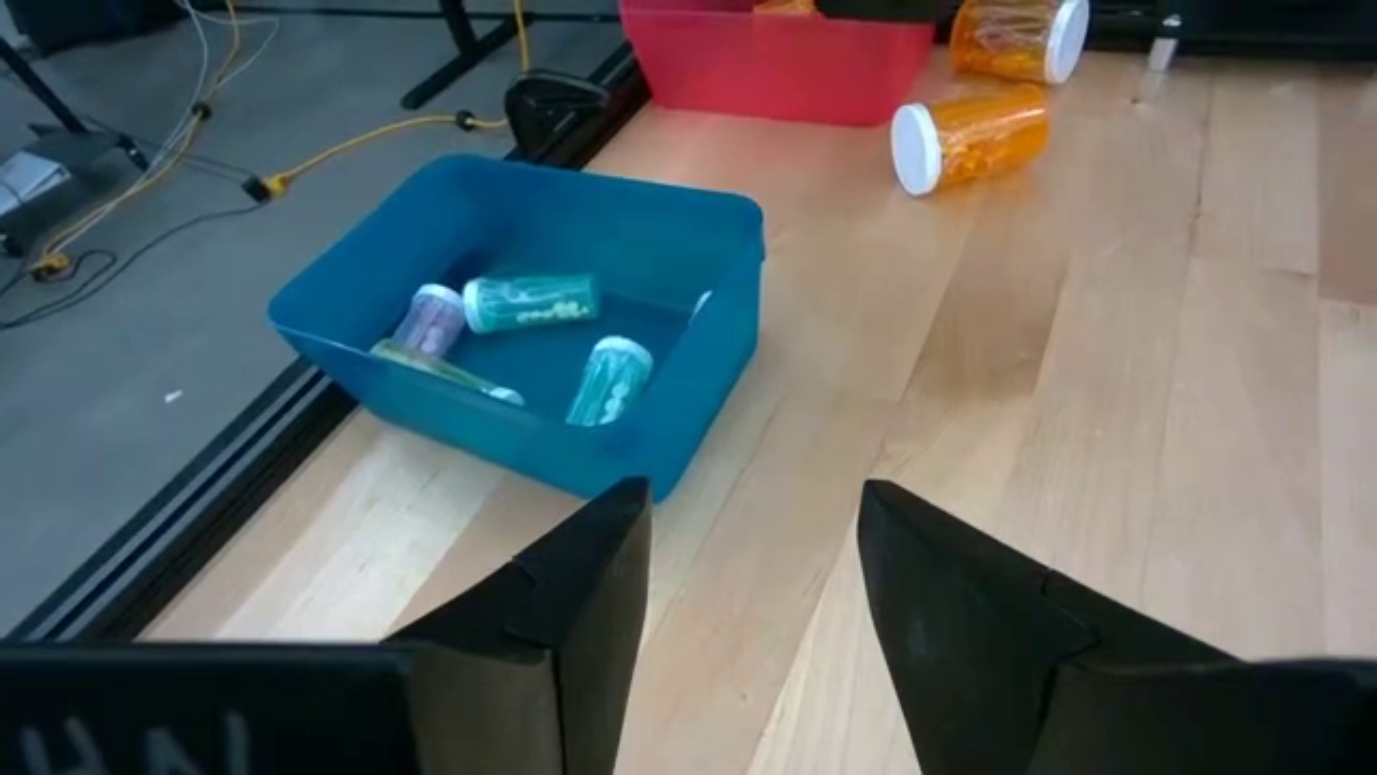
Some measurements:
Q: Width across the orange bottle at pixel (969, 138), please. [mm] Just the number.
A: 40
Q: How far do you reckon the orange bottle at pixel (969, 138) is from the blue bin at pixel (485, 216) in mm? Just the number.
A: 251
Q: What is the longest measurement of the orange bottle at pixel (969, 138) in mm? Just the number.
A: 78
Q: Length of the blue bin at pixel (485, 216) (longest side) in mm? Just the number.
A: 202
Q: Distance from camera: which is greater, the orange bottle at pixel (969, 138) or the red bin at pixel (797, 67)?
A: red bin
